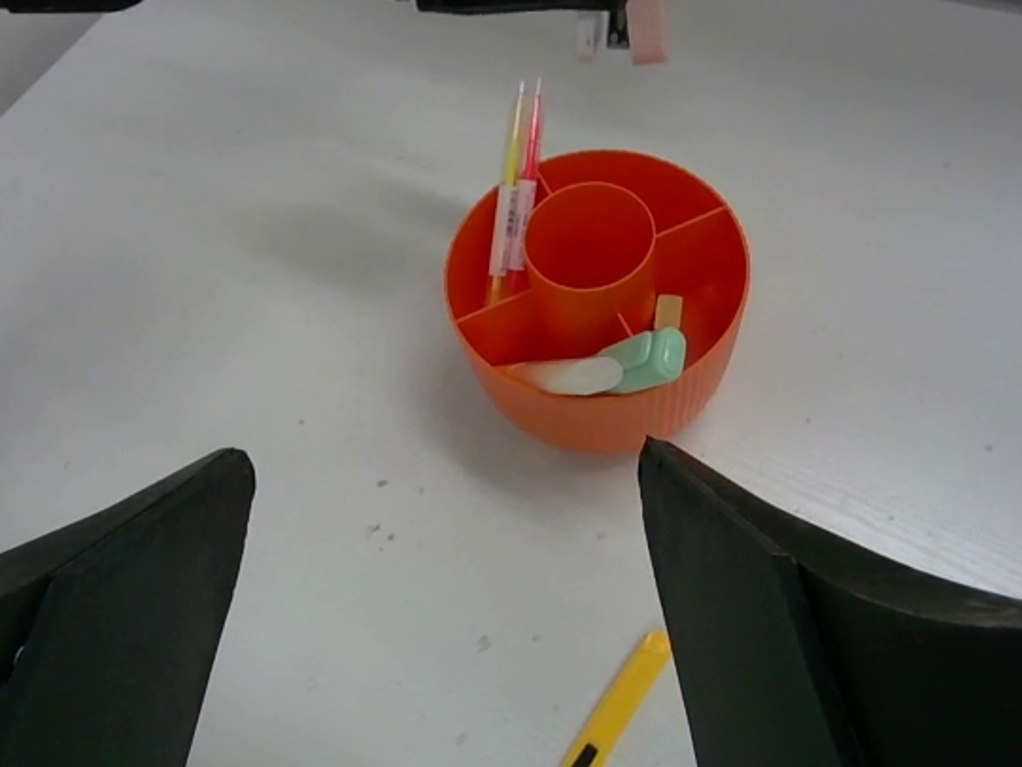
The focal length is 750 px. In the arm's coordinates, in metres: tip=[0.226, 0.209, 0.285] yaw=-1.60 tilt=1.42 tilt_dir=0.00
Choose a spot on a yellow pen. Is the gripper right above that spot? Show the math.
Yellow pen: at (582, 766)
Where the gripper would land: (569, 672)
Offset right in the image ~ 0.003 m
Offset up in the image ~ -0.043 m
Image right, in the arm's axes = (cos(yaw), sin(yaw)) = (cos(-1.60), sin(-1.60)) = (-0.029, -1.000)
Image up, in the arm's axes = (-sin(yaw), cos(yaw)) = (1.000, -0.029)
Move = offset right * image right + offset up * image up = 0.003 * (-0.029, -1.000) + (-0.043) * (1.000, -0.029) = (-0.043, -0.002) m
Target = tip + move = (0.226, 0.209) + (-0.043, -0.002) = (0.183, 0.207) m
Distance to move = sqrt((-0.043)**2 + (-0.002)**2) = 0.043 m
Lined up (within 0.02 m)? 0.043 >= 0.02, so no
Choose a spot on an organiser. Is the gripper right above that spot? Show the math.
Organiser: at (699, 263)
Where the gripper would land: (569, 672)
Offset right in the image ~ 0.088 m
Offset up in the image ~ 0.180 m
Image right, in the arm's axes = (cos(yaw), sin(yaw)) = (cos(-1.60), sin(-1.60)) = (-0.029, -1.000)
Image up, in the arm's axes = (-sin(yaw), cos(yaw)) = (1.000, -0.029)
Move = offset right * image right + offset up * image up = 0.088 * (-0.029, -1.000) + 0.180 * (1.000, -0.029) = (0.177, -0.093) m
Target = tip + move = (0.226, 0.209) + (0.177, -0.093) = (0.403, 0.116) m
Distance to move = sqrt(0.177**2 + (-0.093)**2) = 0.200 m
Lined up (within 0.02 m)? 0.200 >= 0.02, so no
